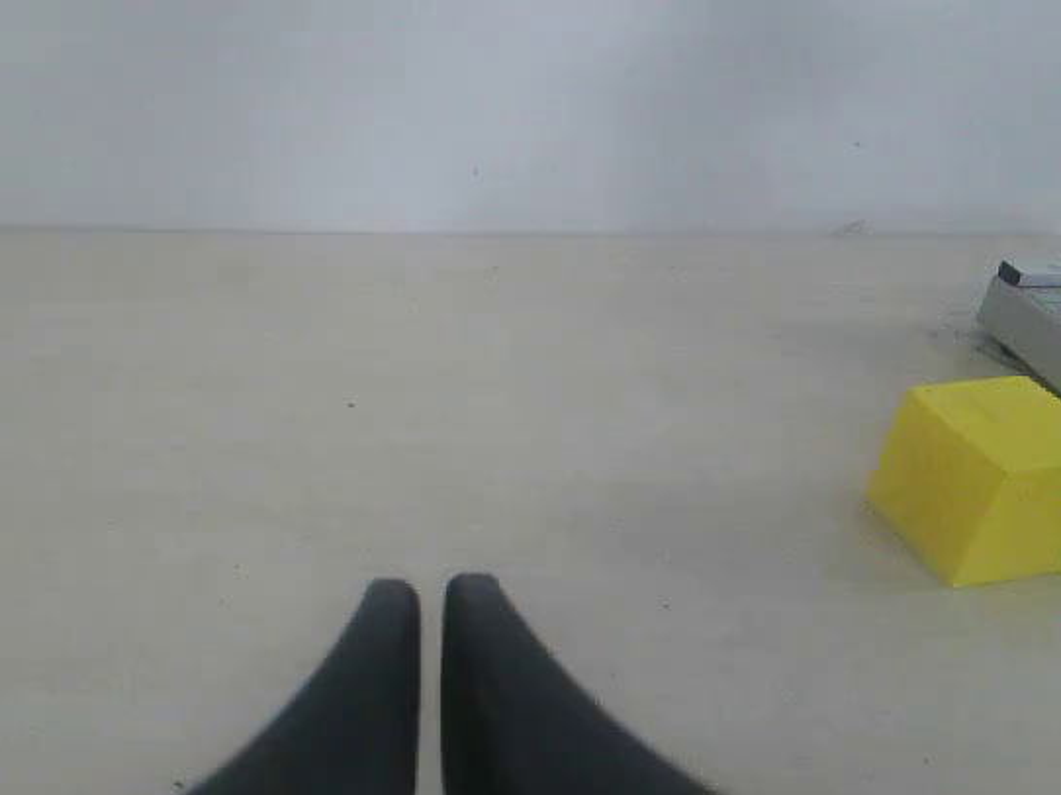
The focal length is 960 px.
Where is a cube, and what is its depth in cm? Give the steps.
Pixel: (979, 476)
Edge pixels: (964, 380), (964, 584)
Size in the image = 584 - 380 = 204 px
True size ≈ 8.5 cm
Distance = focal length · true size / size in the image = 960 · 8.5 / 204 = 40.0 cm
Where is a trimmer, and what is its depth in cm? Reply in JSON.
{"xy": [1034, 316], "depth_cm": 53.7}
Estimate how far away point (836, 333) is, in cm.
57.8
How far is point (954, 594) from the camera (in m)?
0.39
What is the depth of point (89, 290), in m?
0.59
